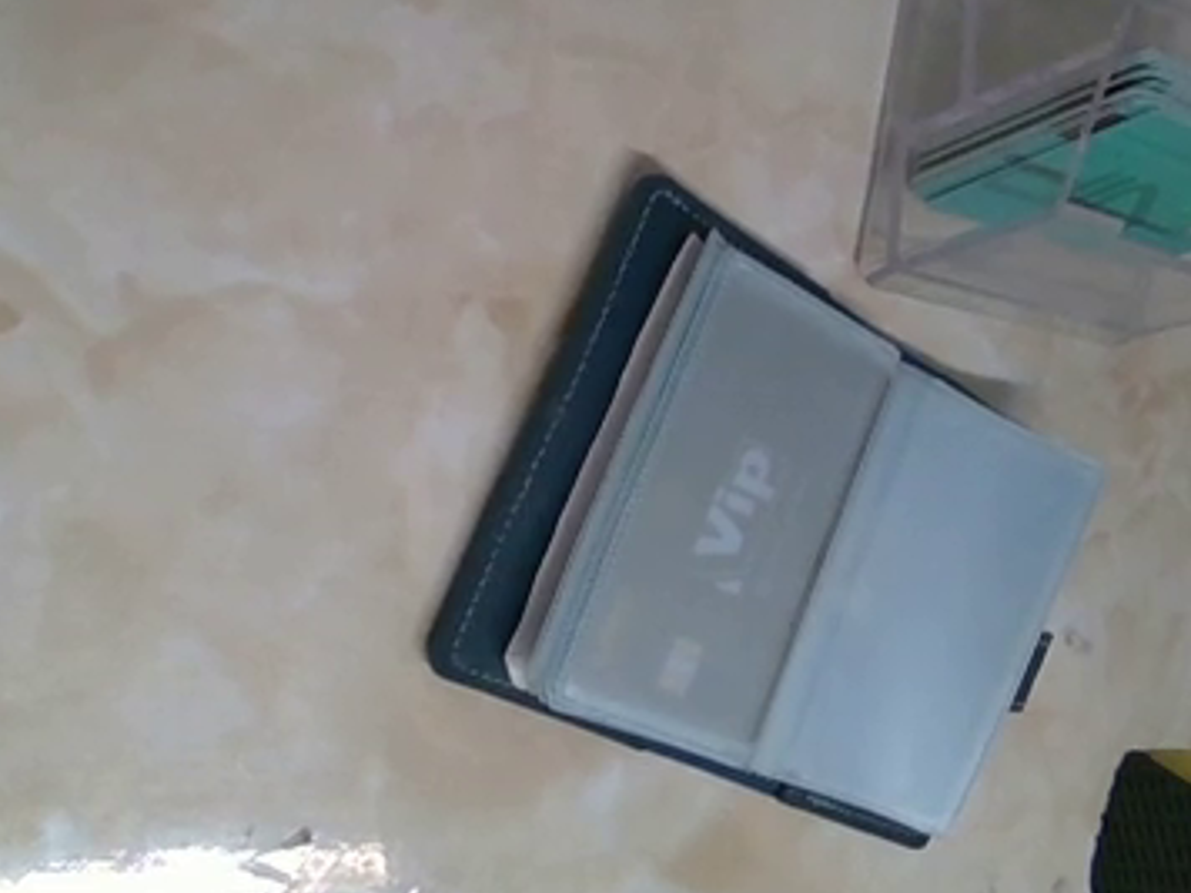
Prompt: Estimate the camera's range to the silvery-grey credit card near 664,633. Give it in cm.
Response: 26.0 centimeters

